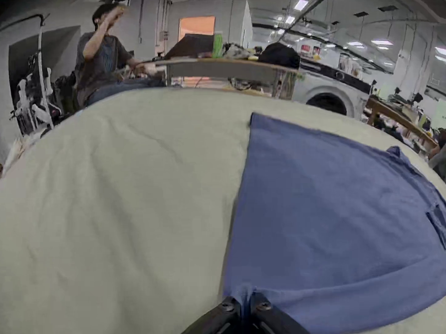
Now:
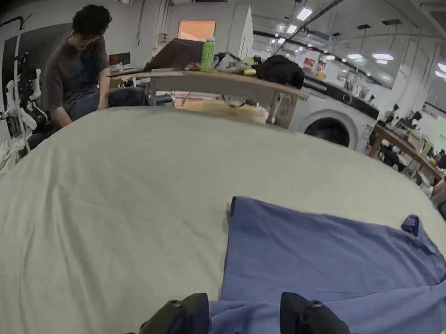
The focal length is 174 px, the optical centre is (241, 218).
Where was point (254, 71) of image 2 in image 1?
[257, 57]
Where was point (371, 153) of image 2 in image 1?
[368, 123]
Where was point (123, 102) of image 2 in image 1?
[145, 84]
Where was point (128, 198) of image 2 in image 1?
[181, 119]
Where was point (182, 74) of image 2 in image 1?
[196, 60]
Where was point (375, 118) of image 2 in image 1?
[367, 92]
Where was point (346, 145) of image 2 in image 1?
[343, 114]
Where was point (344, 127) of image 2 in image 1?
[340, 100]
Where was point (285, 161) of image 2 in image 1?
[287, 112]
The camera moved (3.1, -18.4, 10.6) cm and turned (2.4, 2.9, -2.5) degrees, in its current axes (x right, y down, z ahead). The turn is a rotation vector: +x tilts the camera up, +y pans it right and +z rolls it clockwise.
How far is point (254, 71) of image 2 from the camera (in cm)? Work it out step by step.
Same point in image 1: (257, 57)
Lens distortion: too large to triangulate
Estimated depth ≈ 76.8 cm
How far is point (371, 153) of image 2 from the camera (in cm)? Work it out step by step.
Same point in image 1: (368, 123)
Lens distortion: too large to triangulate
Estimated depth ≈ 103.1 cm
